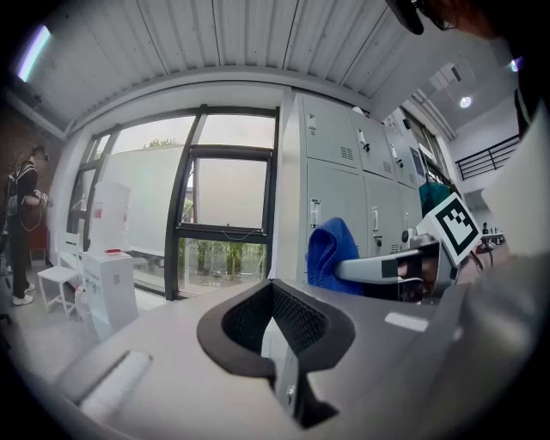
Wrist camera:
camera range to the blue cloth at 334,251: 15.0 centimetres
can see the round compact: false
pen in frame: false
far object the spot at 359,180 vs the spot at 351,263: the spot at 359,180
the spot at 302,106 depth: 52.2 centimetres
